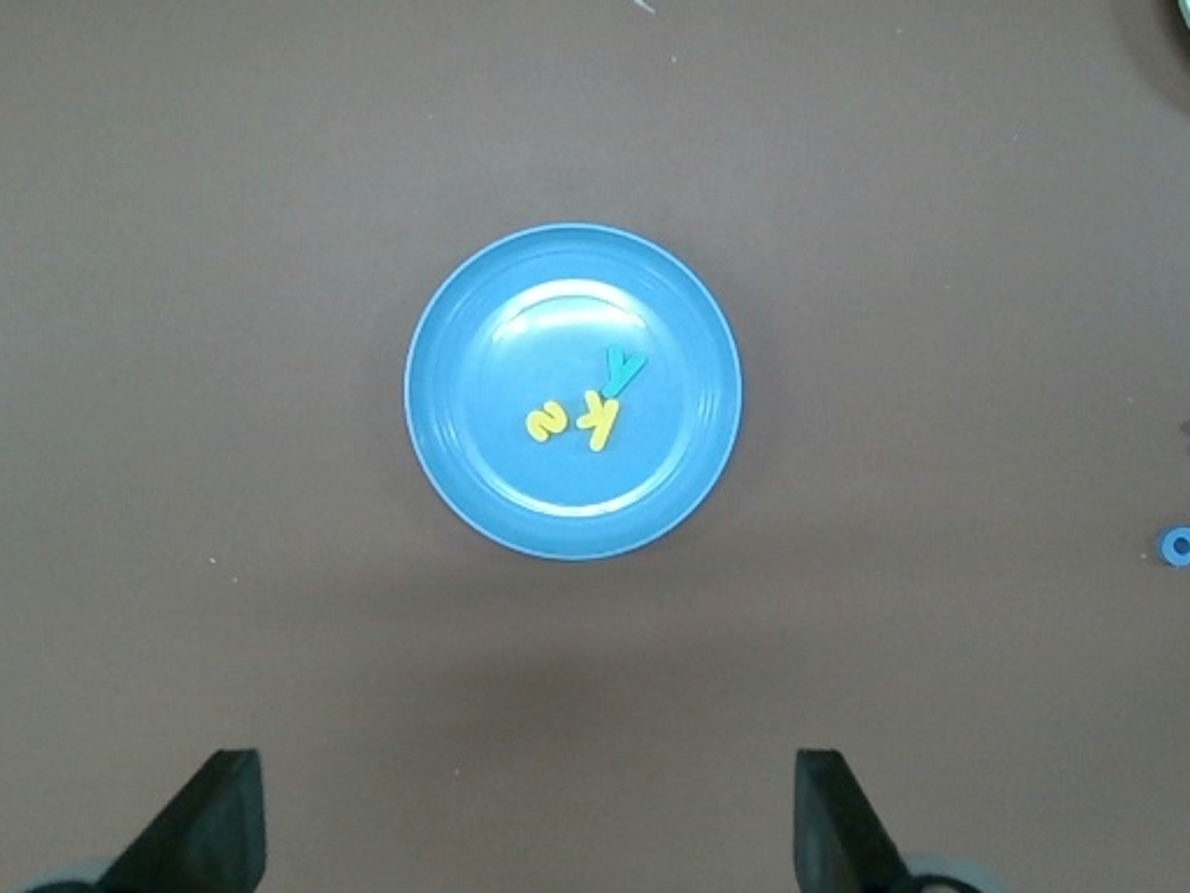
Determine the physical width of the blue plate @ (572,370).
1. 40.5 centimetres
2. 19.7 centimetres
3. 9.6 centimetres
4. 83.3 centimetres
2
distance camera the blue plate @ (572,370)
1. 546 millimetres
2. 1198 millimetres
1
